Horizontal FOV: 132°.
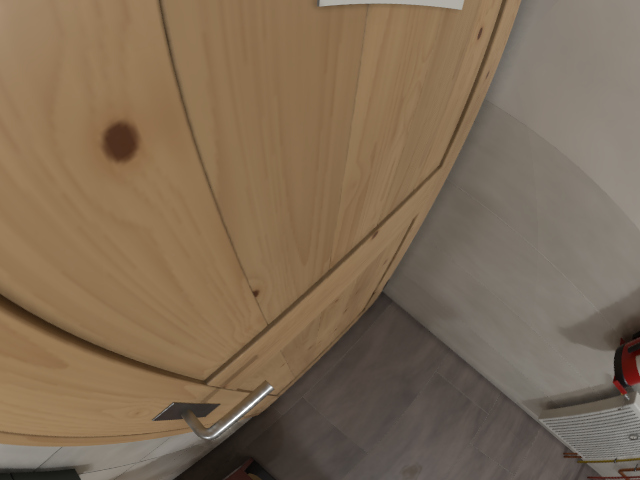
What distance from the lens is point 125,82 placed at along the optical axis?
0.228ft

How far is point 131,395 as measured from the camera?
17.9 cm

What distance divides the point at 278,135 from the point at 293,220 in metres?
0.092

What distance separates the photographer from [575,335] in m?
0.666

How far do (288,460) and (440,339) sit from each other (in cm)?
103.3

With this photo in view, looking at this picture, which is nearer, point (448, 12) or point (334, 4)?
point (334, 4)

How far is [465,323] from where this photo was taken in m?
1.146

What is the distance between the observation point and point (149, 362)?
18.9 centimetres

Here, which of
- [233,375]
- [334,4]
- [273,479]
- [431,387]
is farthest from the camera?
[431,387]

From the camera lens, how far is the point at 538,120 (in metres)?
0.473

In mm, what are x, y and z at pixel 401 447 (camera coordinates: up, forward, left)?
(-1040, 1077, -408)

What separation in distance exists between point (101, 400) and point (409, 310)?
1499mm

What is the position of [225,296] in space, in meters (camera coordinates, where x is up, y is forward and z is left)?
(-0.048, 0.224, 0.081)

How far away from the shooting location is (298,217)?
0.235m

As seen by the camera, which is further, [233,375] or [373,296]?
[373,296]

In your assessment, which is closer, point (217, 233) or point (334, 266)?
point (217, 233)

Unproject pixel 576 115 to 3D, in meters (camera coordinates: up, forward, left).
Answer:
(0.280, 0.386, -0.576)

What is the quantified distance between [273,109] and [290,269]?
19.0 centimetres

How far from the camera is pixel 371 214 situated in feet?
1.297

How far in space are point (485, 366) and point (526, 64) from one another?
140.7 cm

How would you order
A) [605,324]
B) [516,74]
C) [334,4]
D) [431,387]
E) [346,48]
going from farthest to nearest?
[431,387] > [605,324] > [516,74] > [346,48] > [334,4]

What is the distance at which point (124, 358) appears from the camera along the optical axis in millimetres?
157

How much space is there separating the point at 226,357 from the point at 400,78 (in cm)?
36.6
